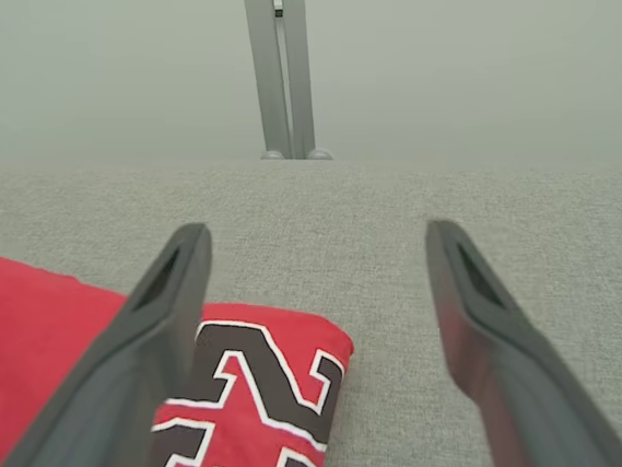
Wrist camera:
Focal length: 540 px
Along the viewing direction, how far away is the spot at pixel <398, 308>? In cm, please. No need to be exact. 30
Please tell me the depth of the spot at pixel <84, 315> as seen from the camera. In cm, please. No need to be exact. 26
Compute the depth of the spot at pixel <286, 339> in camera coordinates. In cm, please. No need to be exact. 24
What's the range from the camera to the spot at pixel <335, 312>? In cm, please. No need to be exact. 30
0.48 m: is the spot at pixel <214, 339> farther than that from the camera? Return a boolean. False
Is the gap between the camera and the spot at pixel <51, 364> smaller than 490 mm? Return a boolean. True
